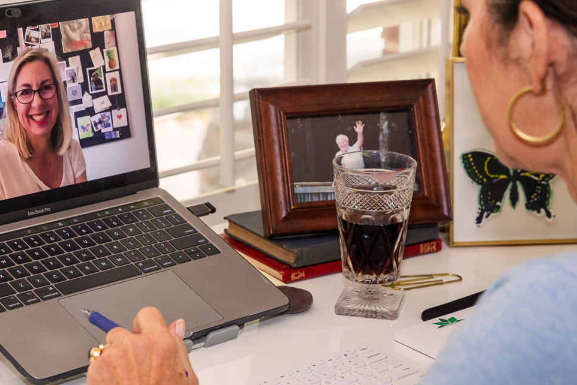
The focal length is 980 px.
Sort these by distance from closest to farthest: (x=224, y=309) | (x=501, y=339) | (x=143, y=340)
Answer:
(x=501, y=339) < (x=143, y=340) < (x=224, y=309)

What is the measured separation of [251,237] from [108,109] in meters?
0.26

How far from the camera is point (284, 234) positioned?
4.11 ft

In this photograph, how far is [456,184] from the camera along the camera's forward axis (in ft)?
4.44

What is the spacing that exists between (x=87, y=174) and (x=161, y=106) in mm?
304

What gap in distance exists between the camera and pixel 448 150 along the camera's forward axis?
1365 millimetres

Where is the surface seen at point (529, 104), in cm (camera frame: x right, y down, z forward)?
(17, -6, 71)

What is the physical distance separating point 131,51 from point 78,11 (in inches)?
3.3

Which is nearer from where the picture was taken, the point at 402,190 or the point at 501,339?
the point at 501,339

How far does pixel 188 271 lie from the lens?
1110 millimetres

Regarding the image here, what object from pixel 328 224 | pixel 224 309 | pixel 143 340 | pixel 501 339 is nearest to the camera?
pixel 501 339

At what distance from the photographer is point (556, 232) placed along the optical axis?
4.54ft

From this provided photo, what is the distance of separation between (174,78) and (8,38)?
458 mm

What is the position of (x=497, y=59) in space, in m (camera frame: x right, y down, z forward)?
(0.15, -0.10, 0.71)

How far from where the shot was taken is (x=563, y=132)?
699 millimetres

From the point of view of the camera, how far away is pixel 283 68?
162cm

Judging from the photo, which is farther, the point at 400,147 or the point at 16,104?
the point at 400,147

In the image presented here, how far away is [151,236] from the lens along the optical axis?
114 cm

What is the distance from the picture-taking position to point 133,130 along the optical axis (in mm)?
1184

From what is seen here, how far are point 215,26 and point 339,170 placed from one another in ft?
1.43

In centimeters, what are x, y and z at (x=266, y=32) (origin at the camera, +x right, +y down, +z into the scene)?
(-3, -25, 151)

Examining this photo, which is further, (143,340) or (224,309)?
(224,309)

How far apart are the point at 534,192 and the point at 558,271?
816 millimetres
